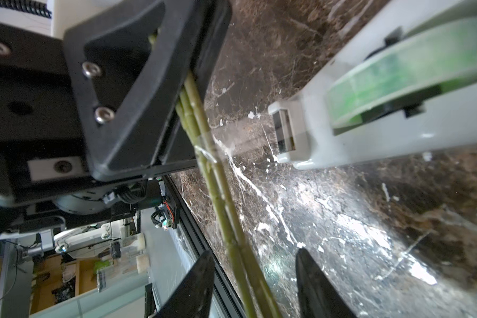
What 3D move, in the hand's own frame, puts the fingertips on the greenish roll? Right 5.8 cm, up 9.0 cm, back 0.2 cm
